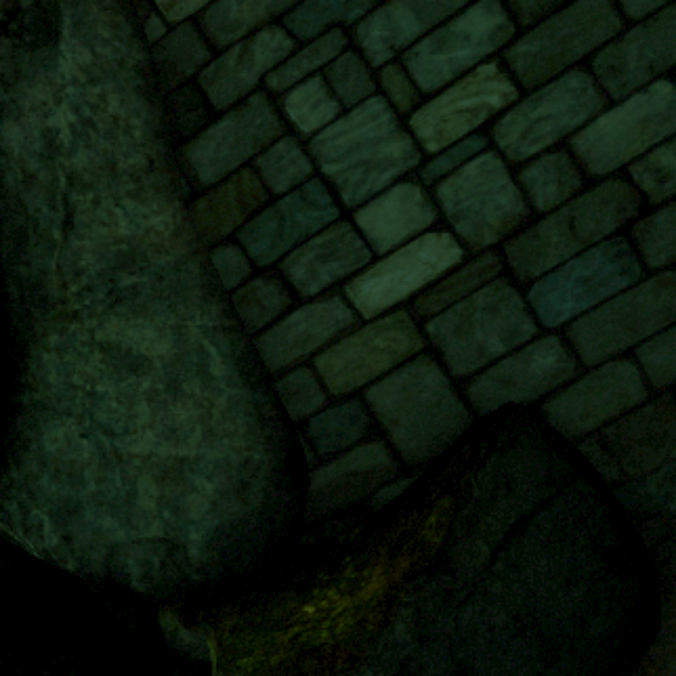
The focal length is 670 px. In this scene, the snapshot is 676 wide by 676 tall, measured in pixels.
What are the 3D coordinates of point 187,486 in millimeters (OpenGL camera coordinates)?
(-1297, -1249, -6174)

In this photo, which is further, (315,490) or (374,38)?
(315,490)

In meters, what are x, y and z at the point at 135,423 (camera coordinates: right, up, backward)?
(-1.76, -0.70, -6.14)

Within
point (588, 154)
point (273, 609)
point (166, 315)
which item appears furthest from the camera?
point (166, 315)

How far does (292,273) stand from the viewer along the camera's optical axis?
19.4 ft

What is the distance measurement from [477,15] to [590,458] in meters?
3.78

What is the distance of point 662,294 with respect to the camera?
17.4ft

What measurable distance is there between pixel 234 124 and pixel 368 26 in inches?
56.7

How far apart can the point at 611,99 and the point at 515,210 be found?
45.5 inches

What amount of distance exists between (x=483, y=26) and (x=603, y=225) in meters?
1.89

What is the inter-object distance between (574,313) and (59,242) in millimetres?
4447

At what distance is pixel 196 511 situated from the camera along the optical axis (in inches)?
244

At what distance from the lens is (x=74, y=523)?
20.5 ft

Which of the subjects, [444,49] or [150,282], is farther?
[150,282]

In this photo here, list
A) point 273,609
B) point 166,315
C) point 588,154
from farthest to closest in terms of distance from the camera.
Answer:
point 166,315
point 273,609
point 588,154

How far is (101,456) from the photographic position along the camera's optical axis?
20.3 feet

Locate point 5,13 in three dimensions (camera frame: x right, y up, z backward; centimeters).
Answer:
(-300, 295, -588)

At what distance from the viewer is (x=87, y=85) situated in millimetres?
5731

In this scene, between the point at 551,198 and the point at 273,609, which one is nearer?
the point at 551,198

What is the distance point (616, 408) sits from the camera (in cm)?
555

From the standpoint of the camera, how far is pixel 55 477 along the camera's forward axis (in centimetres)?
625

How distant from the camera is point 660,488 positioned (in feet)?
18.4

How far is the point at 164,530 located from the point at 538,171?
445cm
